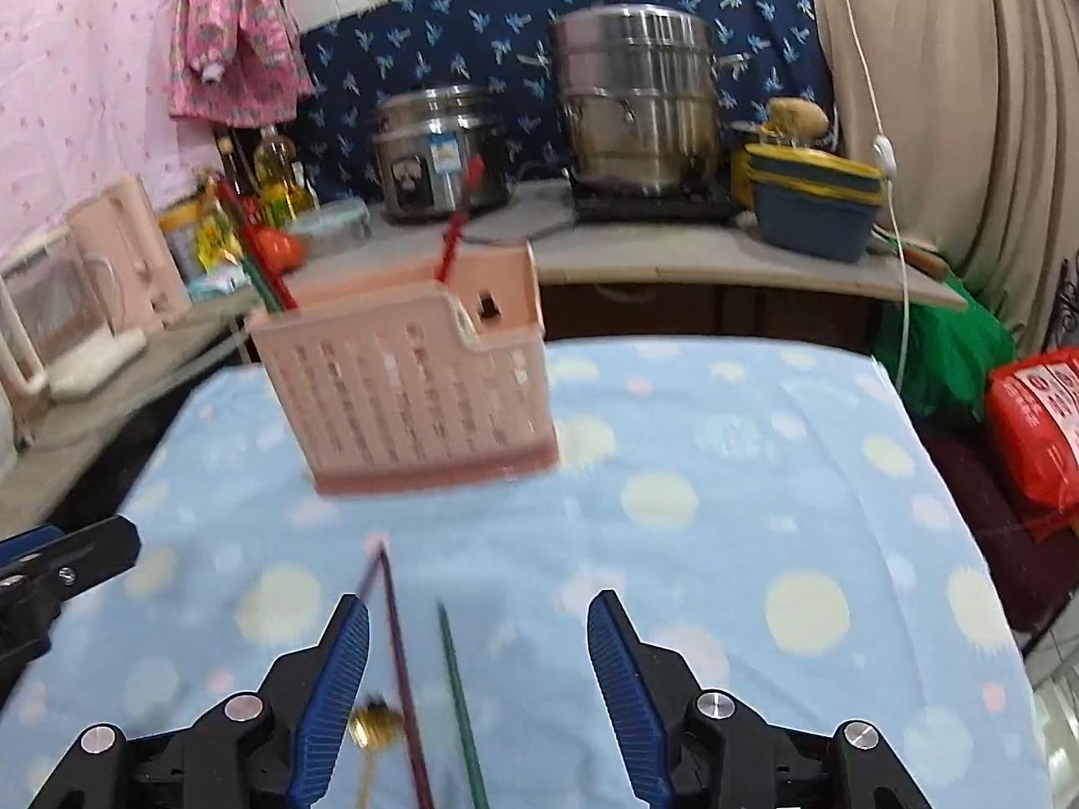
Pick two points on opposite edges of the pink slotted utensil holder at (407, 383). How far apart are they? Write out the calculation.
Real size ≈ 15.7 cm
Edges: (388, 268), (418, 489)
Apparent size = sqrt((418 - 388)^2 + (489 - 268)^2) = 223 px
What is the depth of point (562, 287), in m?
0.706
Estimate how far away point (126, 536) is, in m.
0.147
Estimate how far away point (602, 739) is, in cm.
21.4
